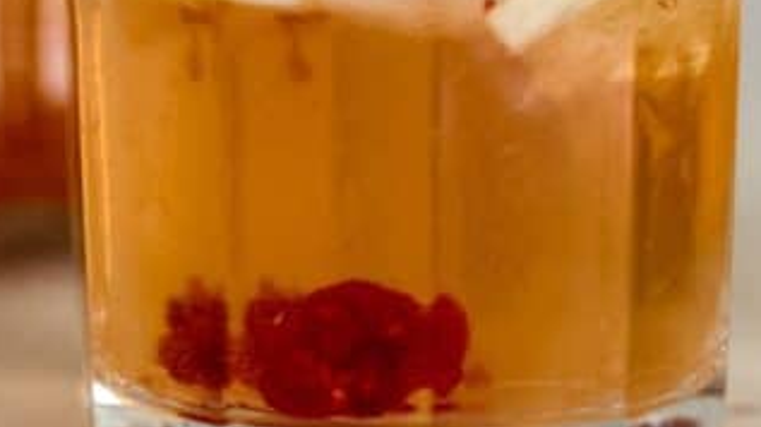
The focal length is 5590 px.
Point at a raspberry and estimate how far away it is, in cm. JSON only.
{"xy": [349, 349], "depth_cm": 63.2}
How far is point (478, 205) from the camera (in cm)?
63.0
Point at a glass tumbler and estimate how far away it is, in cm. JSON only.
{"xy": [404, 73], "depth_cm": 62.9}
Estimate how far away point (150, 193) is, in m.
0.647
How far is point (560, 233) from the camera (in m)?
0.635
